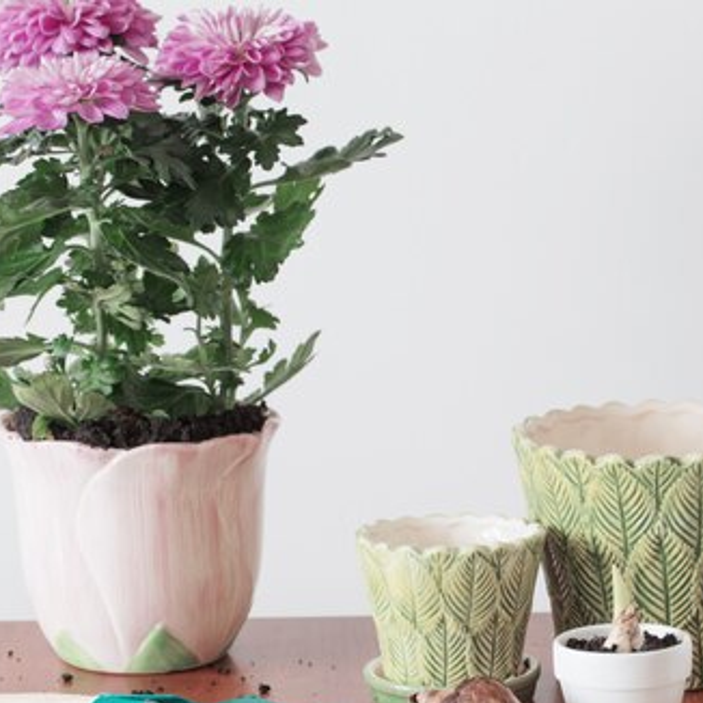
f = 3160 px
[INFO] depth to the tall green leaf-patterned planter located at <643, 509>: 1.8 metres
[INFO] Euclidean distance the small white square pot located at <619, 691> to the tulip-shaped planter located at <141, 546>: 0.3 metres
